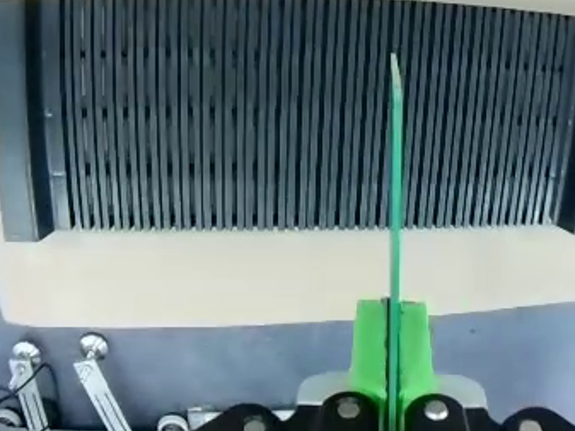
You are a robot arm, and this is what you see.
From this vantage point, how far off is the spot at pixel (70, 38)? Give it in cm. Maybe 40.7 cm.
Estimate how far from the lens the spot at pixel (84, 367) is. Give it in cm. About 146.7 cm.
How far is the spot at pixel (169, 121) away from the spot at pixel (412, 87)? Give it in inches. They're about 7.1 in apart.
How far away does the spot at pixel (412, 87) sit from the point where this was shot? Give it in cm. About 43.7 cm.
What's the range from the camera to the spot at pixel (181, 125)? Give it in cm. 43.8 cm, roughly.
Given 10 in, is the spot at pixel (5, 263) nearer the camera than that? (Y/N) N
